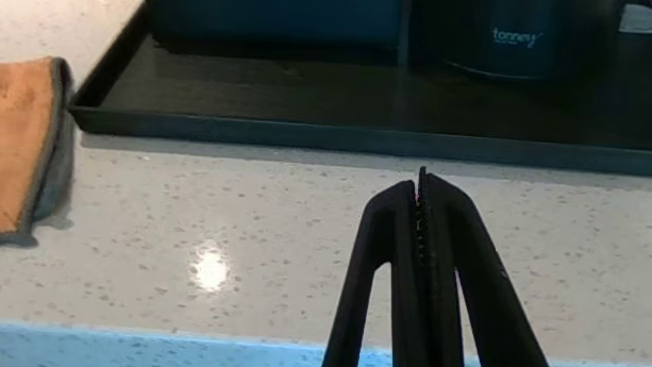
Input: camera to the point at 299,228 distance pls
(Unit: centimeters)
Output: around 32.8cm
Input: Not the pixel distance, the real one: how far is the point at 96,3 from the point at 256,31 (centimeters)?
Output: around 11.8cm
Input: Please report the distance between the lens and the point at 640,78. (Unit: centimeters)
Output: around 42.3cm
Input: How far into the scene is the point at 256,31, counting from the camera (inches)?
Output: around 18.1in
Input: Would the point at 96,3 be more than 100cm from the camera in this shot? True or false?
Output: false
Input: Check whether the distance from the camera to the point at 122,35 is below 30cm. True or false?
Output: false
